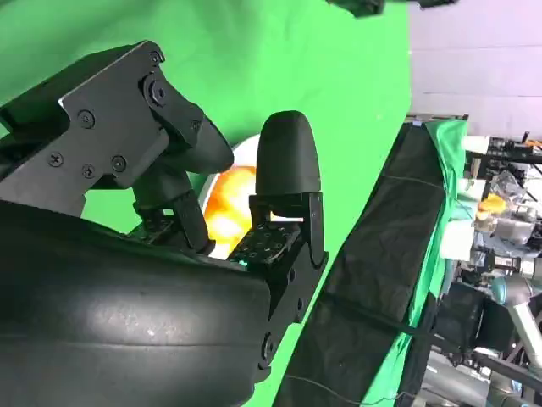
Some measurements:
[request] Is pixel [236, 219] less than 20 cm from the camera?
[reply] no
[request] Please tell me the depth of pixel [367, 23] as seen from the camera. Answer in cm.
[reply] 50.3 cm
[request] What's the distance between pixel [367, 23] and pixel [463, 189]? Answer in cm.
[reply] 83.3 cm
